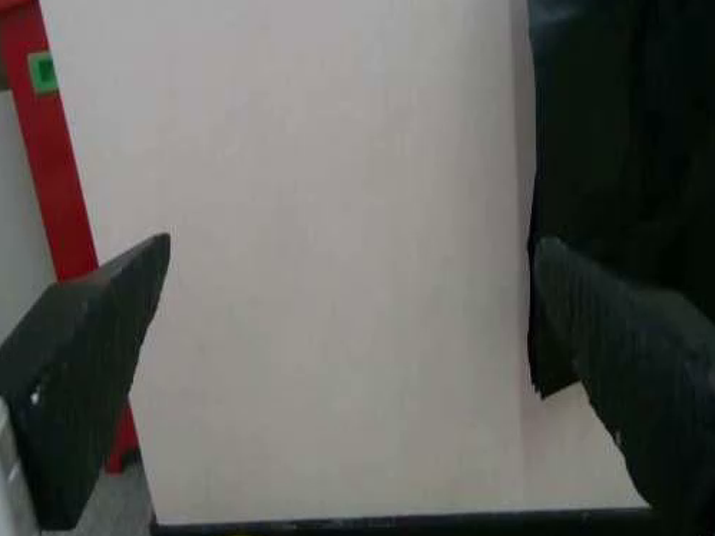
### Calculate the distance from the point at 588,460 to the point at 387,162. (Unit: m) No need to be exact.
0.35 m

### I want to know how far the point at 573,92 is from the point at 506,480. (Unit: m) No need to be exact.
0.34 m

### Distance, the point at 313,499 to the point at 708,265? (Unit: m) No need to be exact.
0.46 m

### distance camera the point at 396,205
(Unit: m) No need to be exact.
0.48 m

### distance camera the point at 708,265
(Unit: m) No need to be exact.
0.46 m

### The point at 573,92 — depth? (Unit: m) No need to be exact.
0.40 m

